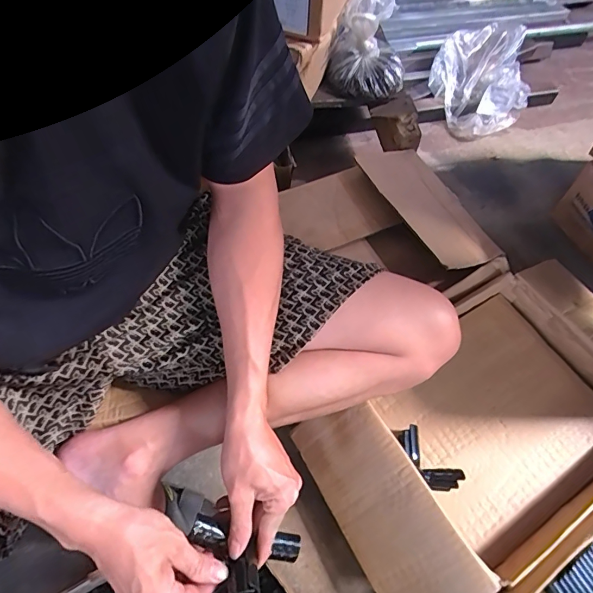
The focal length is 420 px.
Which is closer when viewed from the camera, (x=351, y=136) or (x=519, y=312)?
(x=519, y=312)

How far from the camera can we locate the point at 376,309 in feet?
1.55

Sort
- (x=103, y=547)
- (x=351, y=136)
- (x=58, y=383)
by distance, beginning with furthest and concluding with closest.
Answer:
(x=351, y=136), (x=58, y=383), (x=103, y=547)

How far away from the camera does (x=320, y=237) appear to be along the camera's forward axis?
65.9 centimetres

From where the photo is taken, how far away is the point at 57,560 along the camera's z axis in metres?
0.56

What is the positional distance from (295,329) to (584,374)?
18.26 inches

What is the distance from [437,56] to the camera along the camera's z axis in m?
0.95

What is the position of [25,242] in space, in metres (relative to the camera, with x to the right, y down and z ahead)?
(-0.205, -0.041, 0.317)

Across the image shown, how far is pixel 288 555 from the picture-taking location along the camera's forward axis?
1.501 ft

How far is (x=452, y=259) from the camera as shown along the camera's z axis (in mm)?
653

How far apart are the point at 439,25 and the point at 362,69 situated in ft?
1.55

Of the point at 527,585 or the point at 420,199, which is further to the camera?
the point at 420,199

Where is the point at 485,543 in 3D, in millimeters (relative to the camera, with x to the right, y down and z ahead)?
(228, 297, 515)

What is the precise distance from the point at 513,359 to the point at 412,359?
0.25 meters

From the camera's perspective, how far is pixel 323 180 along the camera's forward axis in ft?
2.38

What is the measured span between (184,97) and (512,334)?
1.931 feet

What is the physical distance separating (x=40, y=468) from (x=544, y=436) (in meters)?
0.60

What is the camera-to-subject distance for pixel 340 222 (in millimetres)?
686

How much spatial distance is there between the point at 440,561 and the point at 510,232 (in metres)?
0.62

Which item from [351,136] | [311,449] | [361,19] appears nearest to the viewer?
[311,449]

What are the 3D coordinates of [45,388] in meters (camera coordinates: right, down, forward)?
(-0.268, 0.097, 0.453)

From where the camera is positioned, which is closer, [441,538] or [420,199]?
[441,538]

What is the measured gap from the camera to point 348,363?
46.6 centimetres
